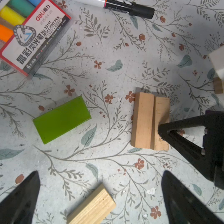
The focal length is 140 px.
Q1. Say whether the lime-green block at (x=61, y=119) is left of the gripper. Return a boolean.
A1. True

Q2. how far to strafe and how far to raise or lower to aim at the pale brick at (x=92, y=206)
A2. 1.0 centimetres to the left and 10.7 centimetres down.

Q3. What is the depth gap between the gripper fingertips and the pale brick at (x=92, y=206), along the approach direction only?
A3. 4.2 centimetres.

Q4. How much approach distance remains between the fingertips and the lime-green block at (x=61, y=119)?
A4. 7.5 centimetres.

